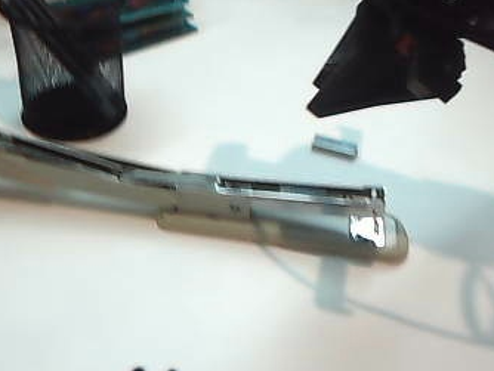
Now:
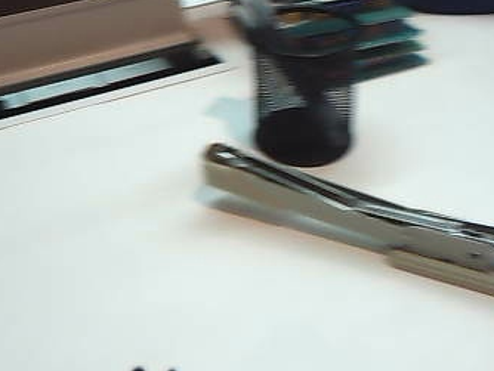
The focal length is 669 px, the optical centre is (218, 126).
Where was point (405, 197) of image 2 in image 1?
[174, 161]
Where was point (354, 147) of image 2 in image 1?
[125, 117]
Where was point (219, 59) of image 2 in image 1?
out of view
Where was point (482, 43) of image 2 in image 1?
[246, 9]
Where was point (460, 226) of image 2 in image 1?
[220, 183]
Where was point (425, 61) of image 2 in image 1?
[192, 29]
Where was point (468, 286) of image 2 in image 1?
[232, 238]
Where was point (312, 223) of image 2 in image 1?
[86, 198]
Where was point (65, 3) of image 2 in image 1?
out of view
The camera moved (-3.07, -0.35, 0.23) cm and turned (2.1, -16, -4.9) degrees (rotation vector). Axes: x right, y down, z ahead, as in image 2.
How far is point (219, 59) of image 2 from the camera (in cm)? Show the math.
In image 1: out of view, so can't triangulate
Depth ≈ 67.3 cm
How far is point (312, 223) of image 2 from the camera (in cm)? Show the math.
In image 1: (86, 198)
Lens distortion: small
Without the rotation = (86, 198) rotated by (-2.1, 16, 4.9) degrees = (268, 218)
Disparity in x = 268 - 312 = -44 px
Pixels from centre = 268 - 218 = 50 px
Depth = (focal length · move right - pixels from centre · move ahead) / disparity = (669 · (-3.07) - 50 · 0.23) / (-44) = (-2053.83 - 11.5) / (-44) = -2065.33 / (-44) = 46.9 cm
